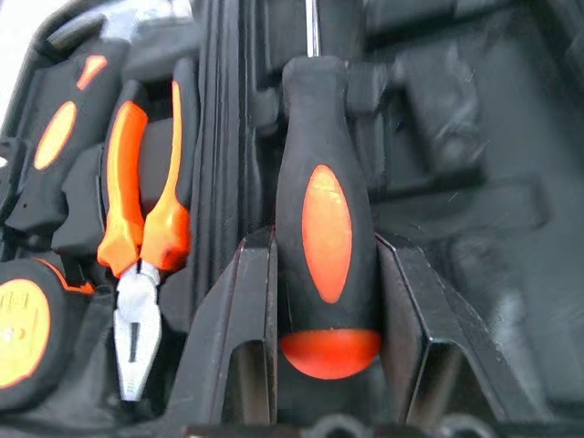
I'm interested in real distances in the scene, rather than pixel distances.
Straight-line distance, the point at (421, 104) to the point at (355, 171)?
About 5.6 centimetres.
Straight-line distance, the point at (440, 184) to the point at (458, 156)?
About 1.1 centimetres.
Straight-line distance, the point at (346, 203) to the point at (139, 81)?
About 15.5 centimetres.
How far is the point at (503, 258) from me, looking through this camera?
About 10.4 centimetres.
hey which is further back, the point at (440, 184) or the point at (346, 203)
The point at (440, 184).
